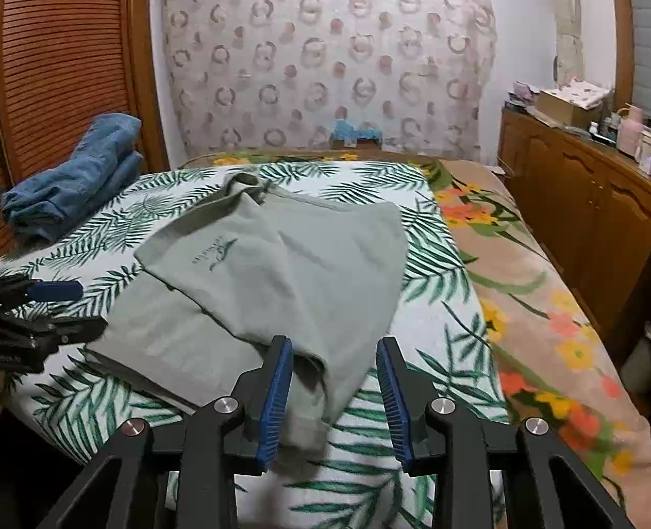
the bed at pixel [388, 481]/the pants at pixel [280, 270] farther from lens: pants
nearer the camera, the spot at [257, 197] or the spot at [390, 33]: spot at [257, 197]
distance from the pants at pixel [280, 270] to the spot at [444, 360] (cm): 14.2
the spot at [443, 151] z distance from camera (cm): 210.6
depth at the spot at [122, 175] (cm): 49.3
camera depth of the spot at [207, 272] (cm): 27.1
